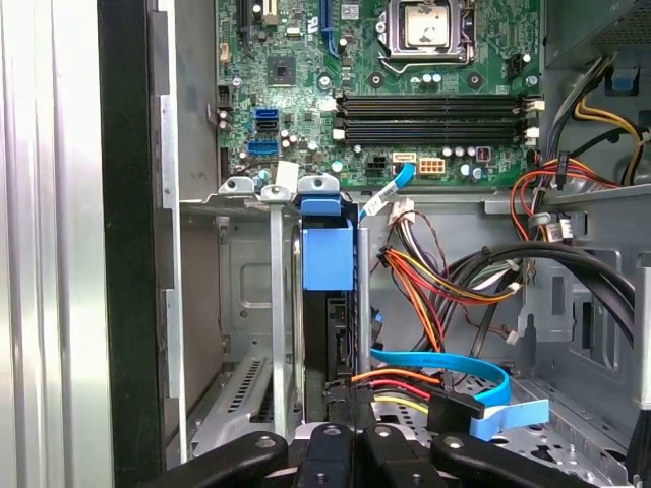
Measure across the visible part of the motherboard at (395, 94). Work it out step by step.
Physical span: about 24.4 cm
Edges: (218, 94), (537, 94)
Apparent span = 537 - 218 = 319 px
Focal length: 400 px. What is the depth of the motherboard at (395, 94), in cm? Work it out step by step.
Distance from the camera = focal length * physical span / apparent span = 400 * 24.4 / 319 = 30.6 cm
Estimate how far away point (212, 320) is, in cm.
29.4
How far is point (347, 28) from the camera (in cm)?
30.6
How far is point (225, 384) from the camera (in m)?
0.276
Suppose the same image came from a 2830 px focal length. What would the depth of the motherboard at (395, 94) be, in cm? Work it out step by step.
Distance from the camera = focal length * physical span / apparent span = 2830 * 24.4 / 319 = 216.5 cm
